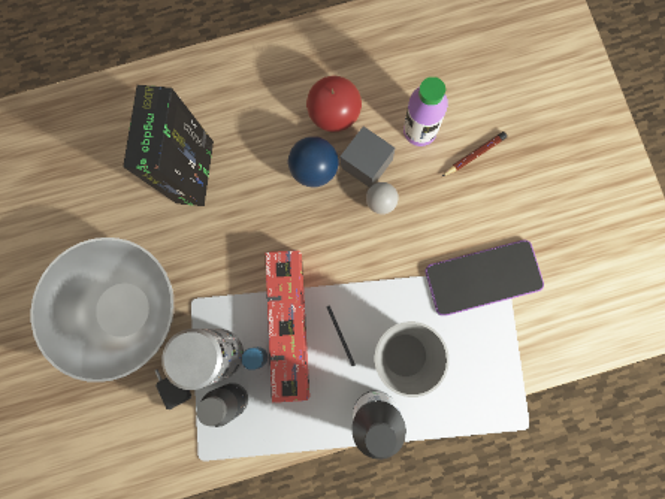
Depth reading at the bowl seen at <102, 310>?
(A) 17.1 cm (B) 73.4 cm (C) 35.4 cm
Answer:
B
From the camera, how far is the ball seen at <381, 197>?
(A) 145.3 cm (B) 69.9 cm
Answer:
B
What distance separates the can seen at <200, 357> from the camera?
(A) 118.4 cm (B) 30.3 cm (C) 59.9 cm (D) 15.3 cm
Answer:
C
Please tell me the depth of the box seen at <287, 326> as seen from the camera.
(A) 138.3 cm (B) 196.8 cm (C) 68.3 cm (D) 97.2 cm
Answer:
C
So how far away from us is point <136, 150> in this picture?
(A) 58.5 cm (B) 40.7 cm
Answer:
A
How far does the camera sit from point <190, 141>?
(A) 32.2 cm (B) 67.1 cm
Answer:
B
